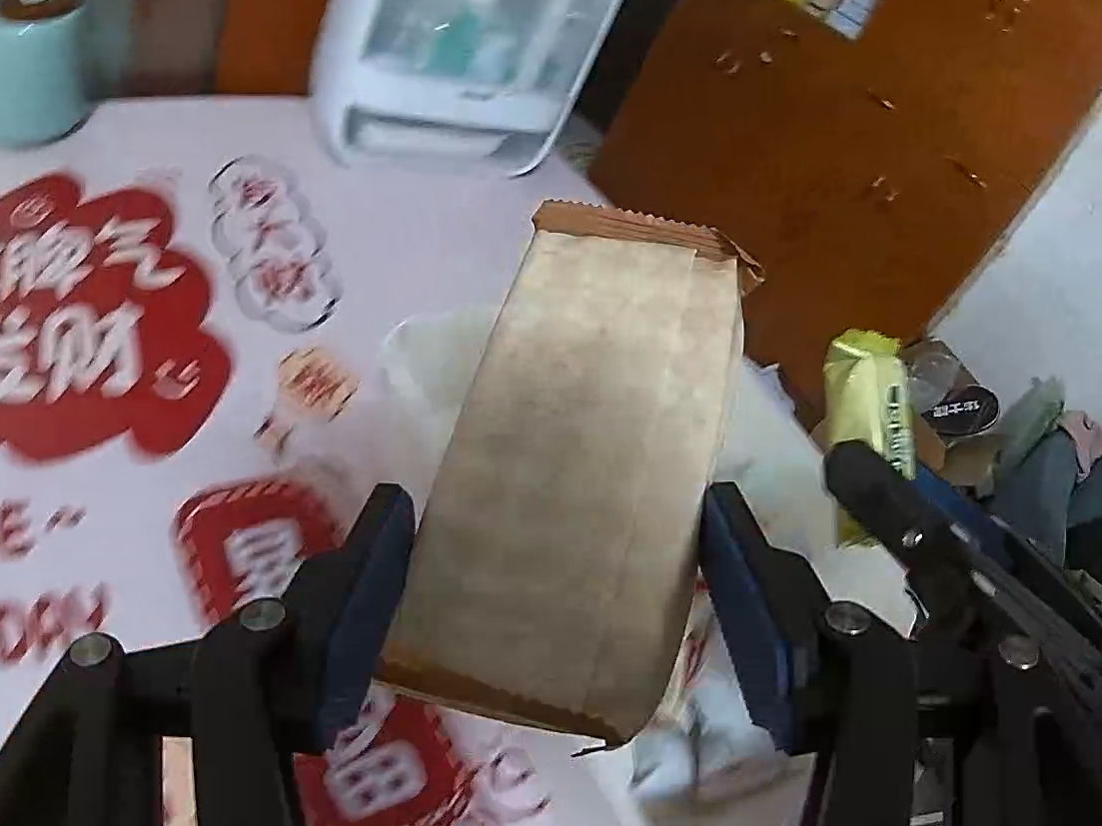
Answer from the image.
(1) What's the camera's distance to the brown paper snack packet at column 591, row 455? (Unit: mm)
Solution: About 111 millimetres
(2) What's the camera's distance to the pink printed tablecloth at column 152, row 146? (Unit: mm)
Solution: About 471 millimetres
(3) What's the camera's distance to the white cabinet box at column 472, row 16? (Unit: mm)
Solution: About 527 millimetres
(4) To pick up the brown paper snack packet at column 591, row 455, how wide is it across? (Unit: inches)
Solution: About 1.9 inches
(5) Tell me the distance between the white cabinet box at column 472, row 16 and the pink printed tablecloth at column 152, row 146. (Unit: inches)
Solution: About 13.0 inches
